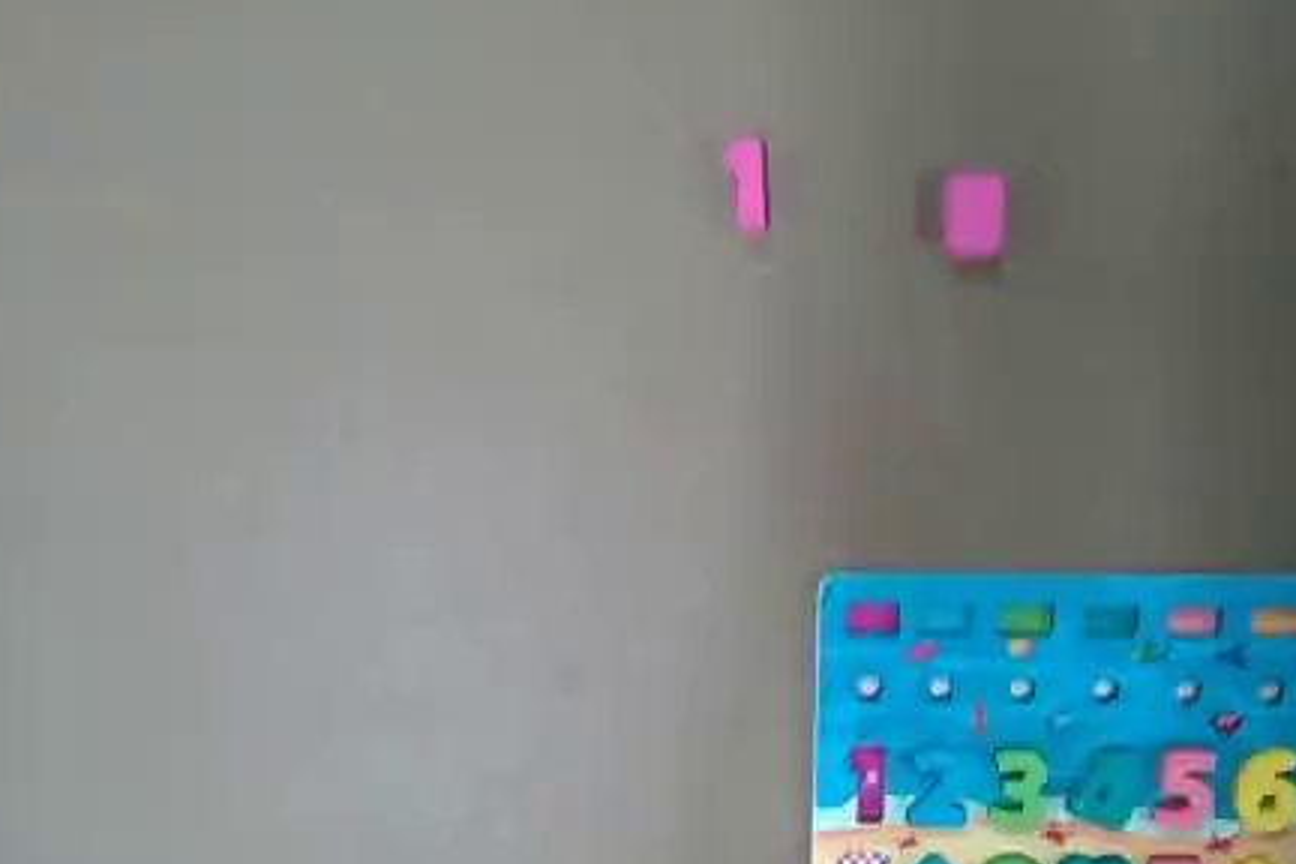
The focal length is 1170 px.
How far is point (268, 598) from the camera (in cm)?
53.9
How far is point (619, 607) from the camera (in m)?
0.54
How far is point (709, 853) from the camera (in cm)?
55.7
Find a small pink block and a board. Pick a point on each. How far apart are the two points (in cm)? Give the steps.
Small pink block: at (970, 193), depth ≈ 49.7 cm
Board: at (1066, 757), depth ≈ 54.5 cm
Difference across the image ≈ 25.4 cm
Depth difference = 54.5 - 49.7 = 4.8 cm
Total distance = √(difference across the image² + depth difference²) = √(25.4² + 4.8²) = 25.8 cm
